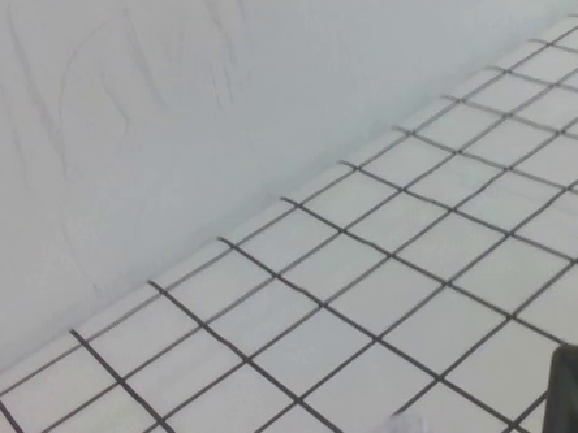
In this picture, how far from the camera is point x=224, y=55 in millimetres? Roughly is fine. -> About 443 mm
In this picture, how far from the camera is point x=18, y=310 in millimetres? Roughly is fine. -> About 419 mm
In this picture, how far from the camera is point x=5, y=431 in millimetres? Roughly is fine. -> About 385 mm
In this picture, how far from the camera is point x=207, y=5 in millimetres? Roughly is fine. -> About 426 mm
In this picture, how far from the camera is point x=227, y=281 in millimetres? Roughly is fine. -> About 442 mm
